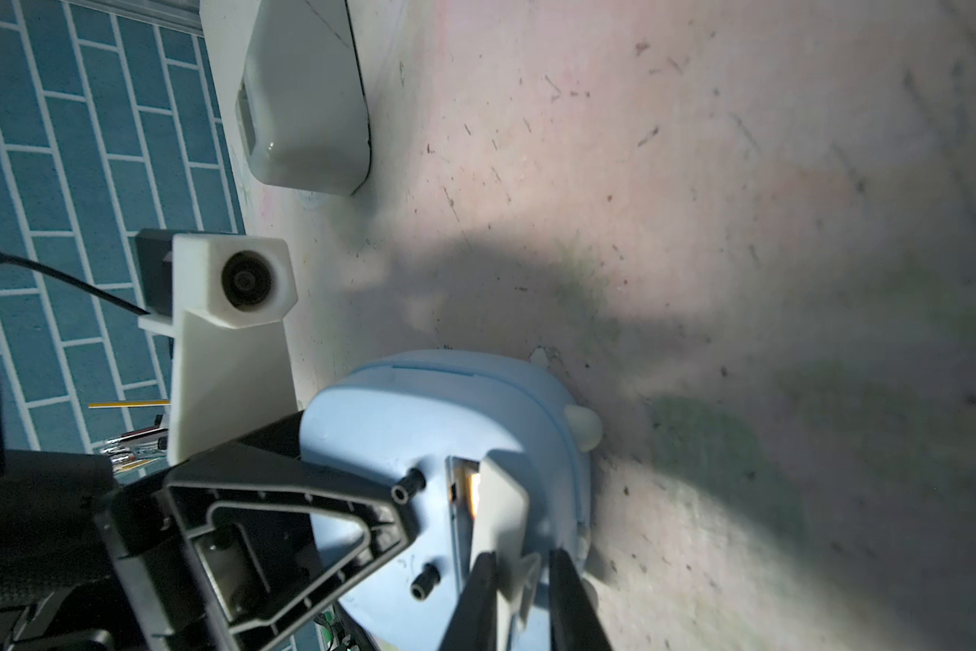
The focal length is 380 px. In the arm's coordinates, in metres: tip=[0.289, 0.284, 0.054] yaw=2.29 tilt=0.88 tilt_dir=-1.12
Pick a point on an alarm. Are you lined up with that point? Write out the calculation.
Alarm: at (388, 420)
Spot straight below the gripper: (517, 566)
Gap right in the picture ≈ -0.042 m
Gap up in the picture ≈ 0.026 m
Picture right, in the arm's axes = (cos(yaw), sin(yaw)) = (cos(2.29), sin(2.29)) = (-0.659, 0.752)
Picture up, in the arm's axes = (-sin(yaw), cos(yaw)) = (-0.752, -0.659)
Move = gap right × picture right + gap up × picture up = -0.042 × (-0.659, 0.752) + 0.026 × (-0.752, -0.659) = (0.008, -0.049) m
New position = tip + move = (0.289, 0.284) + (0.008, -0.049) = (0.297, 0.235) m
Length of the move = √(0.008² + (-0.049)²) = 0.050 m
Lined up (within 0.02 m)? 0.050 ≥ 0.02, so no
